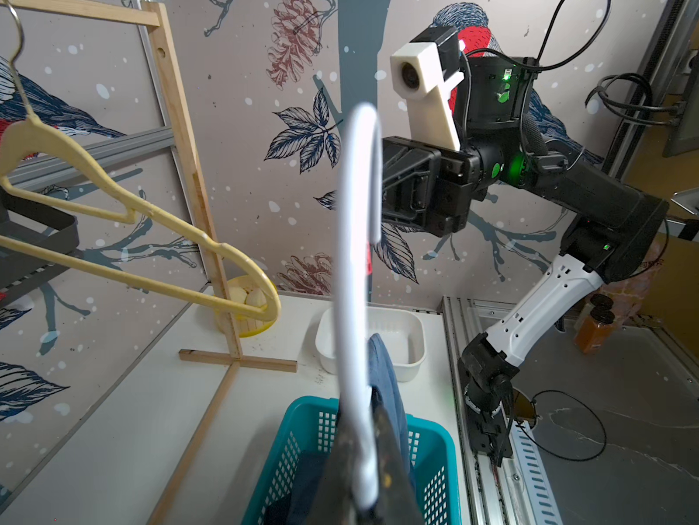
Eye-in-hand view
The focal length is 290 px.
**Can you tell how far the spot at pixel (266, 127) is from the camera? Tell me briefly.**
About 28 inches from the camera.

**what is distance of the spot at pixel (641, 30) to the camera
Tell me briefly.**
Depth: 20 inches.

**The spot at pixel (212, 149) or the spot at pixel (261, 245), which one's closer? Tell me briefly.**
The spot at pixel (212, 149), I think.

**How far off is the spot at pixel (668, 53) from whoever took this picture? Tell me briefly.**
Estimated at 20 inches.

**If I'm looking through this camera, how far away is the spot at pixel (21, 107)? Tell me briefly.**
19 inches.

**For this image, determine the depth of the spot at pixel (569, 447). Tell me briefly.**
21 inches, roughly.

